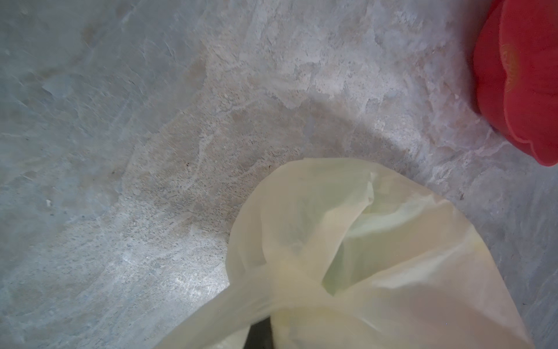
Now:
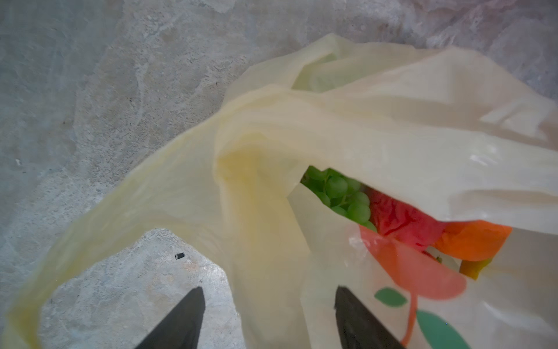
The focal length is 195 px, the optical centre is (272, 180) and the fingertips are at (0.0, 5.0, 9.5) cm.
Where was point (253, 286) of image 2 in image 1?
out of view
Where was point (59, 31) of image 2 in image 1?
[136, 85]
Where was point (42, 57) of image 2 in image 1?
[110, 105]
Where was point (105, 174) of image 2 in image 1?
[140, 230]
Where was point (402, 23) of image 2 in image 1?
[419, 151]
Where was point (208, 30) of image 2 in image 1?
[274, 119]
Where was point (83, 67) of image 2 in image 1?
[150, 124]
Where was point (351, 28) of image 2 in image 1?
[384, 146]
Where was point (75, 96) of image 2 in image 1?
[133, 149]
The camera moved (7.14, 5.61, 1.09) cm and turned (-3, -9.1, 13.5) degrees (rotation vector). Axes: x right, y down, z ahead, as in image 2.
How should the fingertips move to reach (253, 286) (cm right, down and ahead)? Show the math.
In image 1: out of view, so can't triangulate
Depth ≈ 11.0 cm
Right of the camera ≈ -1.1 cm
Down from the camera ≈ 5.6 cm
Offset = (right, down, depth) − fingertips = (-1.1, 5.6, 11.0) − (0.0, 5.0, 9.5) = (-1.1, 0.6, 1.5) cm
If I closed now, would that point be between the fingertips? maybe
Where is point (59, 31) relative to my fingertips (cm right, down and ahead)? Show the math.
In image 1: (136, 85)
Lens distortion: small
Without the rotation = (136, 85) rotated by (3, 9.1, -13.5) degrees = (158, 111)
Shift in x = 158 − 59 = 99 px
Pixels from centre = 158 − 272 = -114 px
Depth = (focal length × move right − pixels from centre × move ahead) ÷ shift = (195 × 7.14 − (-114) × 1.09) ÷ 99 = (1392.3 − (-124.26)) ÷ 99 = 1516.56 ÷ 99 = 15.3 cm
Right of the camera ≈ -16.7 cm
Down from the camera ≈ -11.0 cm
Offset = (right, down, depth) − fingertips = (-16.7, -11.0, 15.3) − (0.0, 5.0, 9.5) = (-16.7, -16.0, 5.8) cm
If I closed now, would that point be between the fingertips? no
